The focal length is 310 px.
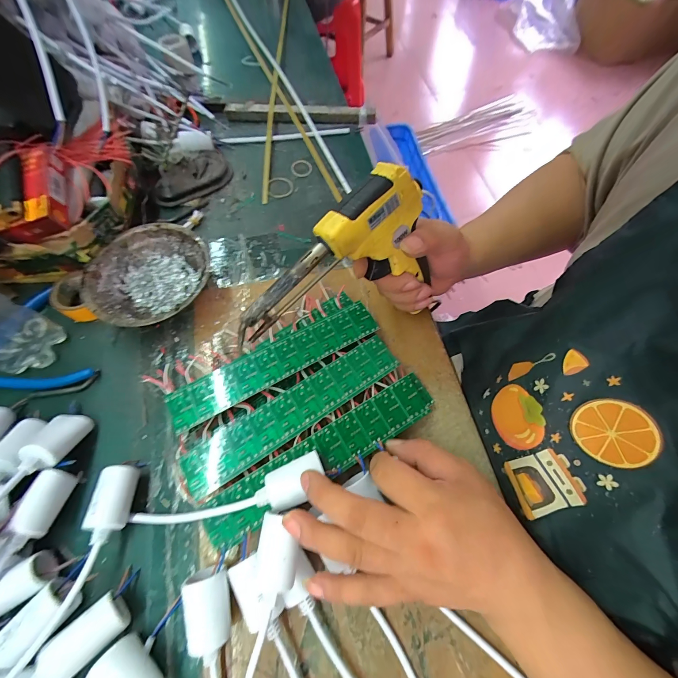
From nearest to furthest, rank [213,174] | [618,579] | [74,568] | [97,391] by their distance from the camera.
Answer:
[618,579], [74,568], [97,391], [213,174]

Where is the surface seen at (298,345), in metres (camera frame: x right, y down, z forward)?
(-0.039, 0.006, 0.302)

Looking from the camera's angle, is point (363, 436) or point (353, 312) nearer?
point (363, 436)

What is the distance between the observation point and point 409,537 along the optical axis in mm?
190

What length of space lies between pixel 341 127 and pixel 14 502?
58.2 centimetres

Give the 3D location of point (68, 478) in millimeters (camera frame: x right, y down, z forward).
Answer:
(-227, 117, 264)

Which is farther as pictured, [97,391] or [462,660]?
[97,391]

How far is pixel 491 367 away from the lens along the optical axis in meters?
0.328

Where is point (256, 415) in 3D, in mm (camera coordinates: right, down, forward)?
(-72, 66, 273)

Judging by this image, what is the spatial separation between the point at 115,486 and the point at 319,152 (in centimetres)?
47.6

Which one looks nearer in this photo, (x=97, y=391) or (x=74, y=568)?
(x=74, y=568)

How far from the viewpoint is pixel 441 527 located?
0.190 m

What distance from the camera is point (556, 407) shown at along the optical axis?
22.8cm

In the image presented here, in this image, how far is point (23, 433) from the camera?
0.269 m

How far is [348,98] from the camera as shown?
1.783m

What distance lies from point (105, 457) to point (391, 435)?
0.262 m

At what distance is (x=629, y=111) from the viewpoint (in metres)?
0.277

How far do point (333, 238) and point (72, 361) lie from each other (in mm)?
308

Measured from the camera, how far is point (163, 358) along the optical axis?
33.1cm

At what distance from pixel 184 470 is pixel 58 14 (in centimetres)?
54.5

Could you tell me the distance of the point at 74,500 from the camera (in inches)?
10.75

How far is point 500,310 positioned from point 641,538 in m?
0.242

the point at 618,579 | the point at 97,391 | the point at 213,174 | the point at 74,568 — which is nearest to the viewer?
the point at 618,579
